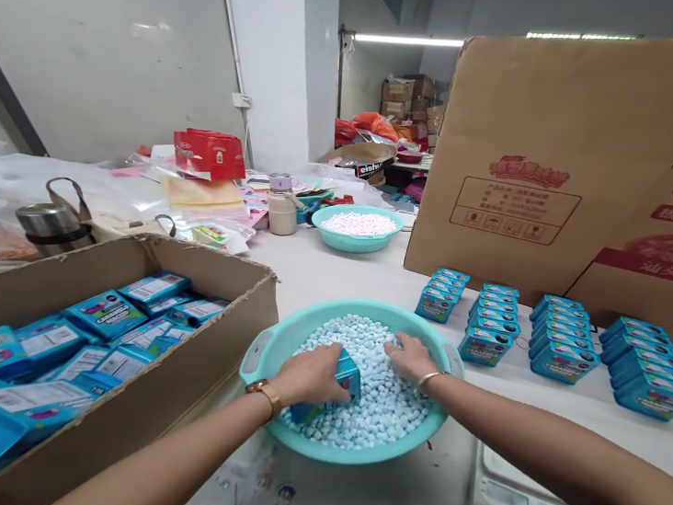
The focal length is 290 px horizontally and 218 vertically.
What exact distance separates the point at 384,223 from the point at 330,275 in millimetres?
340

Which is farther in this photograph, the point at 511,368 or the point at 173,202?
the point at 173,202

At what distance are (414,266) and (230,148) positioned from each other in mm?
823

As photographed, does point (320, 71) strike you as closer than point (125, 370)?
No

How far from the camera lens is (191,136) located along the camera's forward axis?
102.8 centimetres

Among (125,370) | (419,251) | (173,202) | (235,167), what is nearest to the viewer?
(125,370)

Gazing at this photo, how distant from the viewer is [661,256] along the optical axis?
0.48 meters

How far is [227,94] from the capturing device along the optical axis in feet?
5.16

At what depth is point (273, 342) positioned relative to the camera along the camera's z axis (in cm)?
49.6

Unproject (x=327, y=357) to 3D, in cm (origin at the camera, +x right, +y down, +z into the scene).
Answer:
(-0.9, 19.3, 41.9)

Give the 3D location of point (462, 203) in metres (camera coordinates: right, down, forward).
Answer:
(0.300, -0.152, 0.635)

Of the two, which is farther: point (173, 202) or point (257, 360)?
point (173, 202)

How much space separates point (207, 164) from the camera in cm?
104.0

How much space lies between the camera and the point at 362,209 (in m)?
1.10

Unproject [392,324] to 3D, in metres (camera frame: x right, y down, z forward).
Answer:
(0.113, 0.189, 0.569)

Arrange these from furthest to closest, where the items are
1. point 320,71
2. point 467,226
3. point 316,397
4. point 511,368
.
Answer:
point 320,71 → point 467,226 → point 511,368 → point 316,397

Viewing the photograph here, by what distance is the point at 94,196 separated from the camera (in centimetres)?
80.6

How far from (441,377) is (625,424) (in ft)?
1.29

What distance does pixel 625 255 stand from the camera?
0.52m

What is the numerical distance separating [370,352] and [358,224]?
2.049 feet

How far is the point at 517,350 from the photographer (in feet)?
1.91

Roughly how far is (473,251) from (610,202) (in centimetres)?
30.9

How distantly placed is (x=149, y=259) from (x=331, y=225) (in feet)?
1.75
